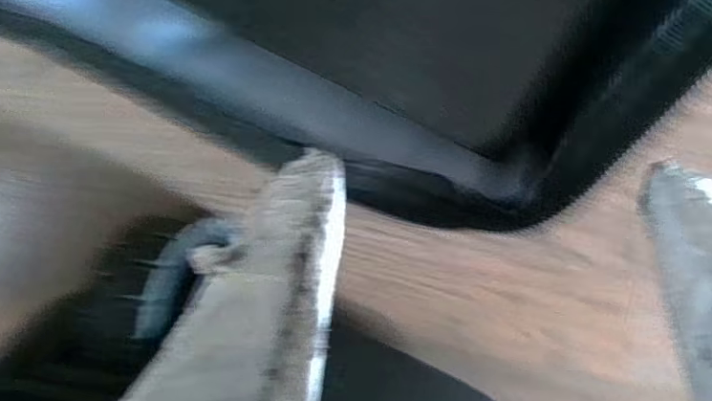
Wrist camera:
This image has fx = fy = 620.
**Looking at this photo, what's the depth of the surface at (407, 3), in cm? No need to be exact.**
32 cm

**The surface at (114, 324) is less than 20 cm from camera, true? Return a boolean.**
false

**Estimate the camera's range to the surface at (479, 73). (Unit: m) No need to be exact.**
0.33 m

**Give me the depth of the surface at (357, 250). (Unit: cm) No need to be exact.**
48 cm

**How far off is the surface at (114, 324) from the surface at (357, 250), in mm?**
174 mm

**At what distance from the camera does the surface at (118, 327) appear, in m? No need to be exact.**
0.40 m

